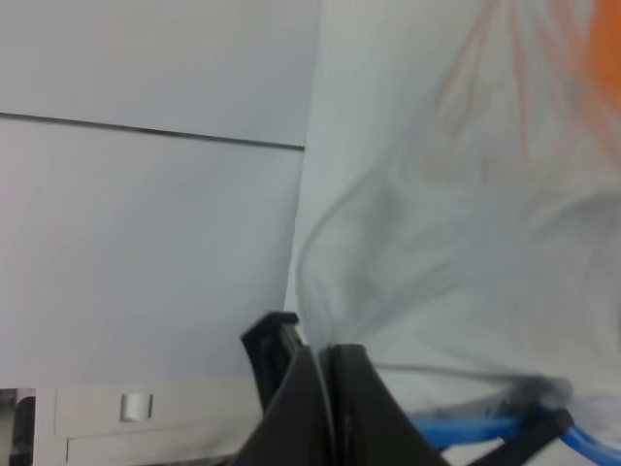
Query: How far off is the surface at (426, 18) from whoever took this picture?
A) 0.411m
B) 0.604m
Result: B) 0.604m
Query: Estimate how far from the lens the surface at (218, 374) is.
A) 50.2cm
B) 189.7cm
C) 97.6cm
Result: C) 97.6cm
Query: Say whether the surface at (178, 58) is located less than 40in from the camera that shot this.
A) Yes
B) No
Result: A) Yes
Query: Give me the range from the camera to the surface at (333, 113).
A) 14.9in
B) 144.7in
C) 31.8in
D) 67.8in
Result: C) 31.8in
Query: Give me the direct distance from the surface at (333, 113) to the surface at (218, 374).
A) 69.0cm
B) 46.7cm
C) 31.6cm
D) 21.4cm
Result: B) 46.7cm
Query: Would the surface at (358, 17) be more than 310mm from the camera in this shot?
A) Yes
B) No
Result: A) Yes
